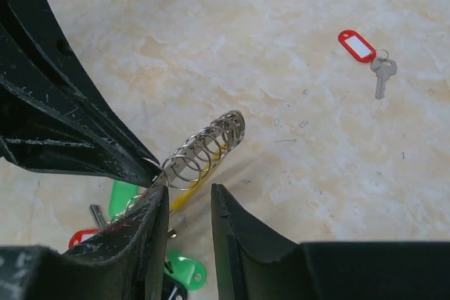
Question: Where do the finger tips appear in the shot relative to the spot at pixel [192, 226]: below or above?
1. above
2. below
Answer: 1.

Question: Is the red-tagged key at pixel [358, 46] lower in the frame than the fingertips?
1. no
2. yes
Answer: 1.

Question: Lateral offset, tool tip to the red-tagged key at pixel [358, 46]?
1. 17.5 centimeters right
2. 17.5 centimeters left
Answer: 1.

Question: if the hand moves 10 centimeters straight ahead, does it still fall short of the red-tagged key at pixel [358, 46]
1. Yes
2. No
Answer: 1.

